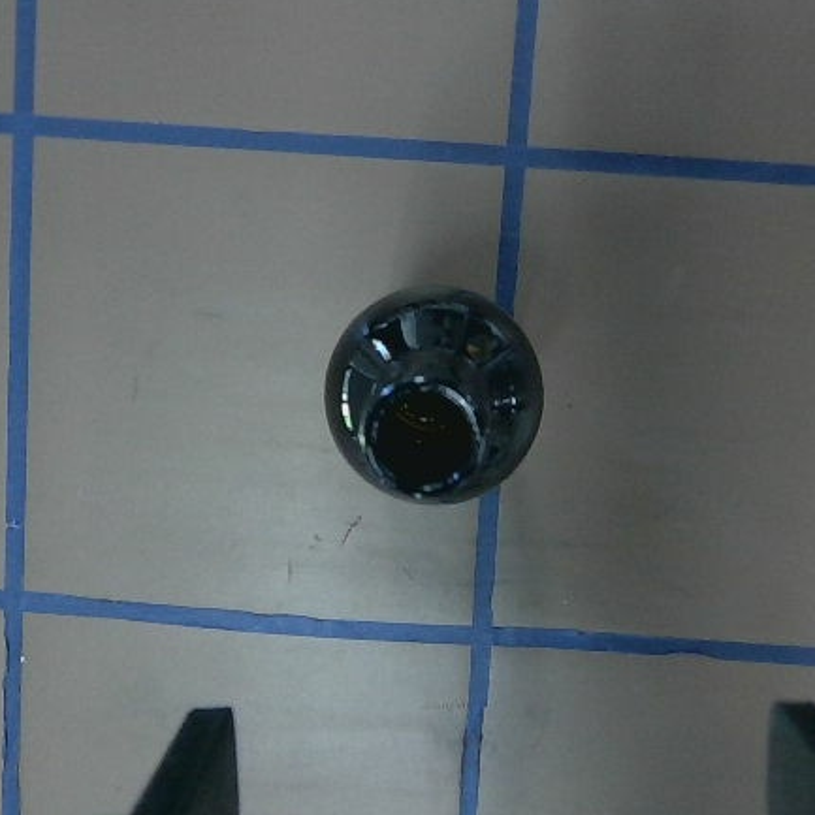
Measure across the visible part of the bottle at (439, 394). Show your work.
True size: about 6.9 cm
Edge pixels: (324, 394), (541, 394)
Size in pixels = 541 - 324 = 217 px
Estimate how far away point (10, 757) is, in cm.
45.6
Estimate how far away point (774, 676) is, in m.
0.45
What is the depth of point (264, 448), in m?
0.43
